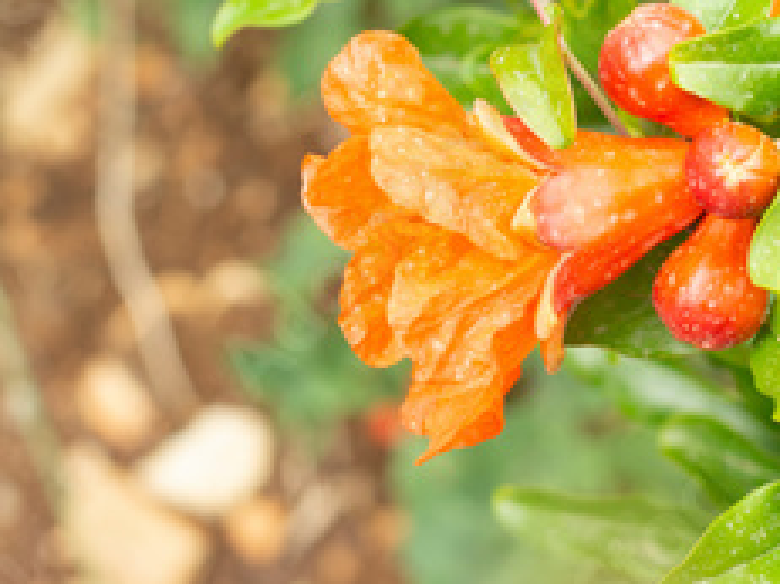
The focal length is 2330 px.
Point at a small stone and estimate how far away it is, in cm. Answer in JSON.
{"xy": [133, 545], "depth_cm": 64.2}
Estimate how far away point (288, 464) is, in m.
0.641
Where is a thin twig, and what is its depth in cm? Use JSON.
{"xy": [123, 197], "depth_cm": 68.1}
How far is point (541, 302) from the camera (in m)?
0.252
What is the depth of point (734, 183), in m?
0.251
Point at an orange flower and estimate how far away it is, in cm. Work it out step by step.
Position in the image: (471, 231)
Edges: (325, 72), (562, 352)
Size in the image = sqrt((562 - 325)**2 + (352 - 72)**2) = 367 px
Physical size ~ 4.1 cm
Depth = focal length * physical size / size in the image = 2330 * 4.1 / 367 = 26.0 cm
